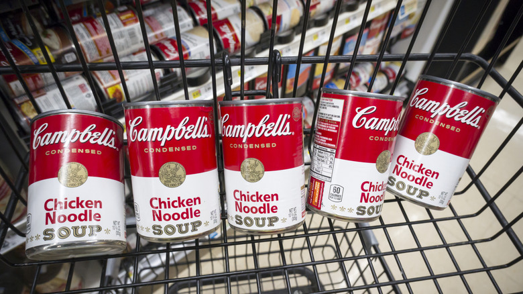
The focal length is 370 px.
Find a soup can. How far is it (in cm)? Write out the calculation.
Position in the image: (75, 186)
Edges: (71, 257), (78, 111)
Size in the image = sqrt((78 - 71)^2 + (257 - 111)^2) = 146 px
Physical size ≈ 10.1 cm
Distance from the camera = focal length * physical size / size in the image = 370 * 10.1 / 146 = 25.6 cm
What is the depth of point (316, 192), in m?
0.301
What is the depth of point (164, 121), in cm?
25.4
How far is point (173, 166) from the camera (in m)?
0.258
